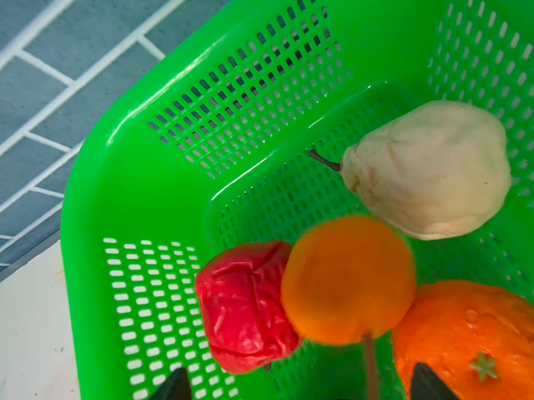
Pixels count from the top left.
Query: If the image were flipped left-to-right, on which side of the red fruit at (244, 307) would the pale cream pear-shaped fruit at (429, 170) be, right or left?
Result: left
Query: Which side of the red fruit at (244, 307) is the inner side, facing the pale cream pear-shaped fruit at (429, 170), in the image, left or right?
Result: right
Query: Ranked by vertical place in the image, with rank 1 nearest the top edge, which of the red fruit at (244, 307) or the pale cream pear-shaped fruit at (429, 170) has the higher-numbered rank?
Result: the red fruit
